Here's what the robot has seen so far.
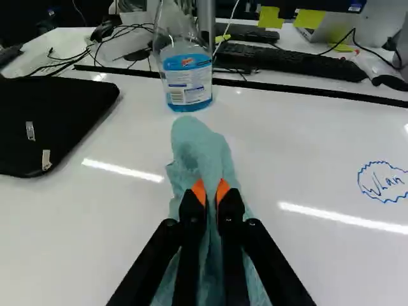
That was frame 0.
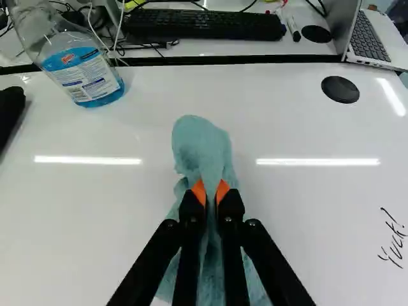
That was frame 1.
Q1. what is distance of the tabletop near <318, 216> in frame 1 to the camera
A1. It's 0.246 m away.

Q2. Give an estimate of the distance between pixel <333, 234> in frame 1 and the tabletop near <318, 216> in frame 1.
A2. Around 0.031 m, point to point.

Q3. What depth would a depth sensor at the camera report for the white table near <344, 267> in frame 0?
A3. 0.182 m or so.

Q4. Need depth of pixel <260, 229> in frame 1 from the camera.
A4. Looks like 0.118 m.

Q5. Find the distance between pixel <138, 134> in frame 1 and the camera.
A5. 0.313 m.

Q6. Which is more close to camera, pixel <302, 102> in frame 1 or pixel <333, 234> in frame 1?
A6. Pixel <333, 234> in frame 1, it seems.

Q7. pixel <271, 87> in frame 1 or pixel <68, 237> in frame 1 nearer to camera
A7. The nearer one is pixel <68, 237> in frame 1.

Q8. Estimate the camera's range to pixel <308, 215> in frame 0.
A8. Roughly 0.221 m.

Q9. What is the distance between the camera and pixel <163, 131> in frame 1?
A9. Pixel <163, 131> in frame 1 sits about 0.315 m away.

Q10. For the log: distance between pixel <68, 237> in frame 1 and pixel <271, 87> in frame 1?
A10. About 0.486 m apart.

